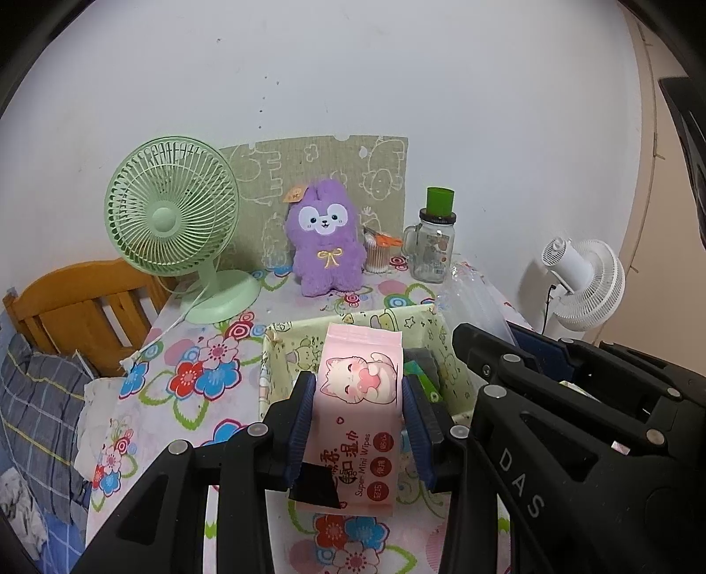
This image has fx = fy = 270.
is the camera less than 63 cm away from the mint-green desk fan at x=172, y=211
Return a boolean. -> True
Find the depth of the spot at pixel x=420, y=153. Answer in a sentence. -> The z-distance from the camera to the spot at pixel x=420, y=153 is 51.0 cm.
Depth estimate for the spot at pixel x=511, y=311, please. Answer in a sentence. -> From the lens, the spot at pixel x=511, y=311 is about 45.7 cm away.
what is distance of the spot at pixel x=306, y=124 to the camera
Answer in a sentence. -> The depth at the spot at pixel x=306, y=124 is 43.7 cm.
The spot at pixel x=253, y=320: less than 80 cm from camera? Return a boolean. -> True
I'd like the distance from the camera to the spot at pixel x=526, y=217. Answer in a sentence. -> The spot at pixel x=526, y=217 appears at a camera distance of 64.2 cm.
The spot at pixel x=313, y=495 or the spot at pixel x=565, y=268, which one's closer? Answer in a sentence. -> Of the spot at pixel x=565, y=268 and the spot at pixel x=313, y=495, the shallower in depth is the spot at pixel x=313, y=495.
